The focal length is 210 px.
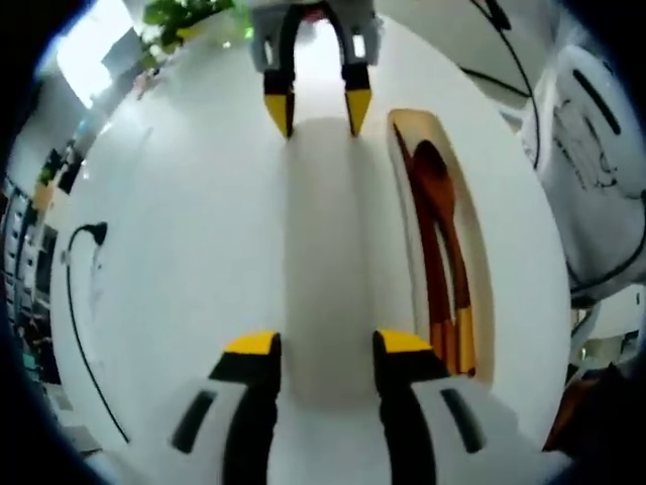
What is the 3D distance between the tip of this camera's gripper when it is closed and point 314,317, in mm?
10

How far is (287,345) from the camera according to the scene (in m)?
0.13

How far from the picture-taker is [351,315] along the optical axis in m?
0.13

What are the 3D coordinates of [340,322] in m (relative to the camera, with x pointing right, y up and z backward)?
(0.008, -0.053, -0.129)

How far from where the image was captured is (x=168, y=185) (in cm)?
18.3

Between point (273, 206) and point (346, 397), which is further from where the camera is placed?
point (273, 206)

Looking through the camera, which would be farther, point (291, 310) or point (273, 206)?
point (273, 206)

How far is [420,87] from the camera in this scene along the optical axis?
207 mm

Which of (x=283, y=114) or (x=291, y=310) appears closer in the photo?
(x=291, y=310)

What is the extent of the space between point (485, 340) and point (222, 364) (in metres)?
0.16

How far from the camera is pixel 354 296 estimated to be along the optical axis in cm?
13.4

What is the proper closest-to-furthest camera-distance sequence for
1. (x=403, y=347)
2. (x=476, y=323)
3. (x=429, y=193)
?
(x=403, y=347) < (x=476, y=323) < (x=429, y=193)

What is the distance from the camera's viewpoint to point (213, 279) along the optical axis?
14.4cm

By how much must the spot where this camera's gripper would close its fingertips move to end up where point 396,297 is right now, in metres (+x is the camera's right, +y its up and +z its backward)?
(0.047, 0.013, -0.007)

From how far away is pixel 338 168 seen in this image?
168mm

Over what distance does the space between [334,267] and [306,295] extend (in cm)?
2.7

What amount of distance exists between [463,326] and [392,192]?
0.369 feet

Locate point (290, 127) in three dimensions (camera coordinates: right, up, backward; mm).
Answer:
(-36, 104, -175)

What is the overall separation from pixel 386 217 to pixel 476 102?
0.25 meters

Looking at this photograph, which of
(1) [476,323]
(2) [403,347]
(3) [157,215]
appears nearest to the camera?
(2) [403,347]

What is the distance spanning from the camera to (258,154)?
0.18m

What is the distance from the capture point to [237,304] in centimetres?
13.7

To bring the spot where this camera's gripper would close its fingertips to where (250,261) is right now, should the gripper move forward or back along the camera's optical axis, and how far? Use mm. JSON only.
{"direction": "forward", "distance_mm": 23}

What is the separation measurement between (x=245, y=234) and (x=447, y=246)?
150 mm

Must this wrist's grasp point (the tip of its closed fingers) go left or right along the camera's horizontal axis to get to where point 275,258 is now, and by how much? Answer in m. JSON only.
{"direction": "left", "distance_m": 0.036}

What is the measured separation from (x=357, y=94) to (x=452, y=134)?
0.11m

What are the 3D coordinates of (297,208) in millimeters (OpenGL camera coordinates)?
(-24, 24, -158)
